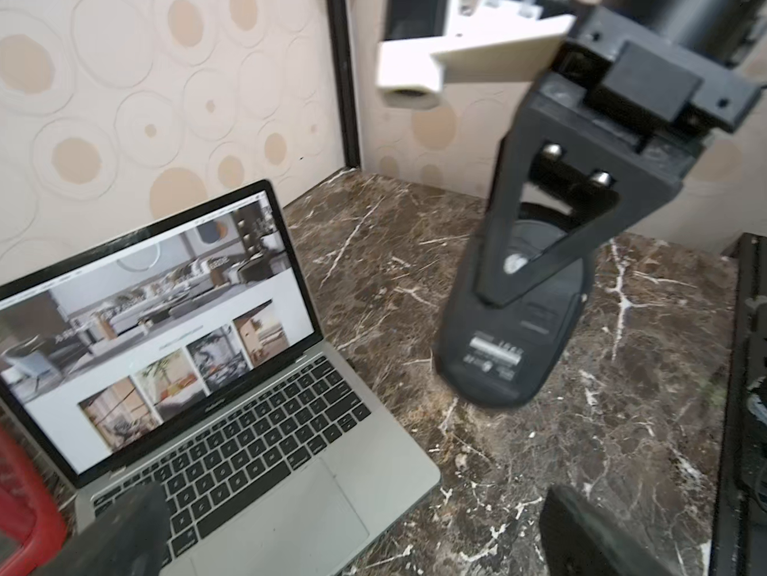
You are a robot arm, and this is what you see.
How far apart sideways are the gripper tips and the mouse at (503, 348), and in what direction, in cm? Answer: 7.1 to the right
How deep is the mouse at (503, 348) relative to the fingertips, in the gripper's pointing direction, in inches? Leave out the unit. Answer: 3.4
